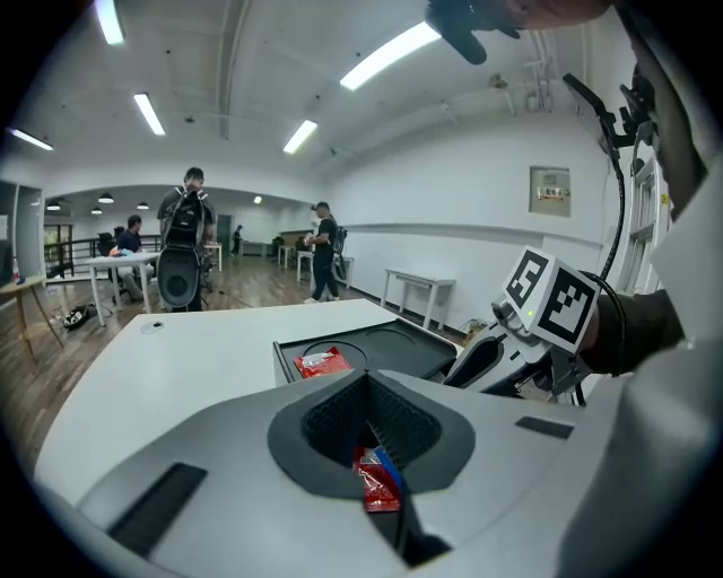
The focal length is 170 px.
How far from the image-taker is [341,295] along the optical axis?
3217mm

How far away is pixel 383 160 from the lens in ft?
8.97

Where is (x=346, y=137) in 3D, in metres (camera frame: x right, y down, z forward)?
(-0.336, -2.929, 2.689)

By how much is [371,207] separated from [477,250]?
2.04 metres

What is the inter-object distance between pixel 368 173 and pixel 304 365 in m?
3.69

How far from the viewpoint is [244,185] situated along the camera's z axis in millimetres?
3119

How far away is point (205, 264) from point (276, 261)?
3.02 m

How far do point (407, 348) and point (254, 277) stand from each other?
4.29m

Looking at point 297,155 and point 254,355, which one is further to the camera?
point 297,155

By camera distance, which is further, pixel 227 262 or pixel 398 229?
pixel 227 262

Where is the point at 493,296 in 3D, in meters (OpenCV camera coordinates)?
(1.548, 0.112, 1.757)

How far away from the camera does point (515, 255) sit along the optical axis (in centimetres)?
153.2

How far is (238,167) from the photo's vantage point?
9.426 feet

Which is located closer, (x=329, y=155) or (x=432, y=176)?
(x=432, y=176)

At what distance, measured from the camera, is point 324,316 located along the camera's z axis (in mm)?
497

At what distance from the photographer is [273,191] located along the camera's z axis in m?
3.57

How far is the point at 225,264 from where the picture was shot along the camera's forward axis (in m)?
4.14
